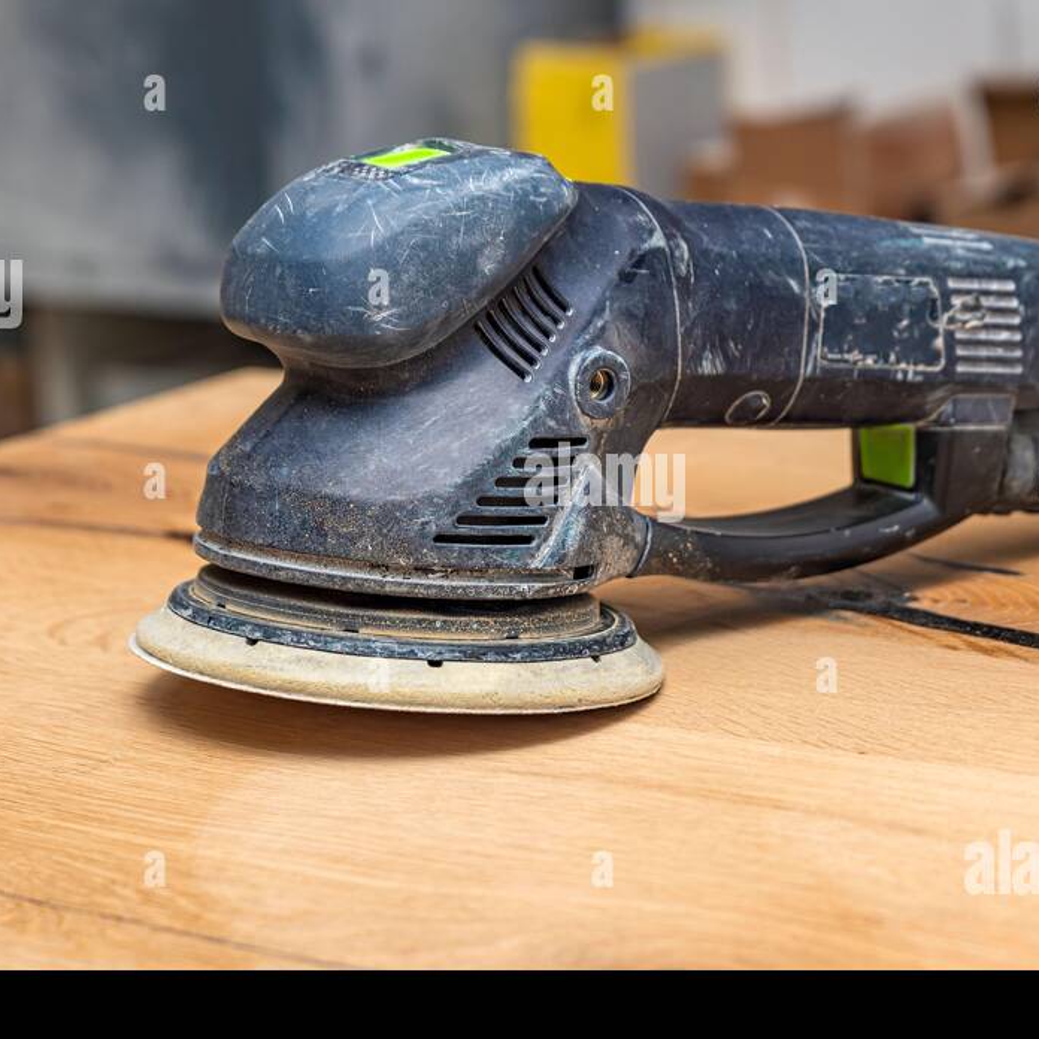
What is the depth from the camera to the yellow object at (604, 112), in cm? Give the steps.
Opposite edges: (510, 112), (726, 112)
True span parallel to the image plane ≈ 25.2 cm
Span in the image = 726 − 510 = 216 px
Focal length ≈ 2010 px
Distance from the camera = focal length × true span ÷ span in the image = 2010 × 25.2 ÷ 216 = 234.5 cm
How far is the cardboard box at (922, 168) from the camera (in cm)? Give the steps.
Opposite edges: (917, 106), (916, 220)
True span parallel to the image plane ≈ 12.9 cm
Span in the image = √((917 − 916)² + (220 − 106)²) = 114 px
Distance from the camera = focal length × true span ÷ span in the image = 2010 × 12.9 ÷ 114 = 227.4 cm
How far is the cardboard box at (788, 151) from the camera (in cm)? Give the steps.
Opposite edges: (687, 166), (867, 182)
True span parallel to the image plane ≈ 19.8 cm
Span in the image = √((867 − 687)² + (182 − 166)²) = 181 px
Distance from the camera = focal length × true span ÷ span in the image = 2010 × 19.8 ÷ 181 = 219.9 cm
